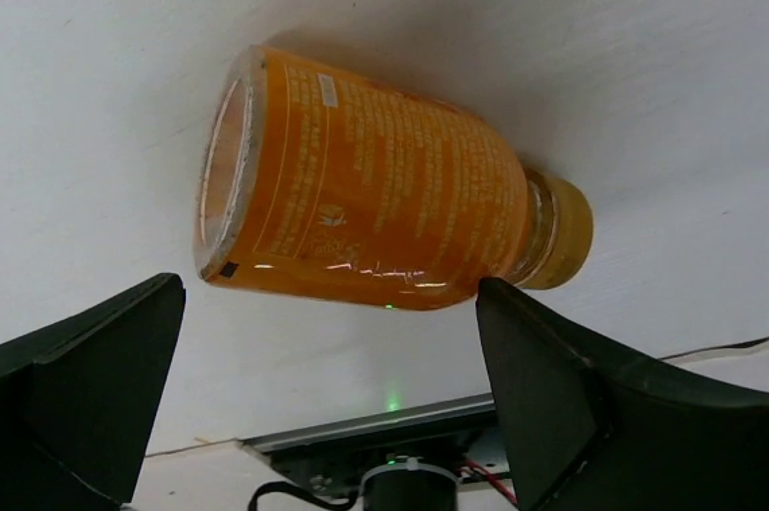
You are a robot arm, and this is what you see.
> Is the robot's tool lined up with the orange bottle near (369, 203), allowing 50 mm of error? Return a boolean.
True
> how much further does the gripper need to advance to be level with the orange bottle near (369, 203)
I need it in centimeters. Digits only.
0.6
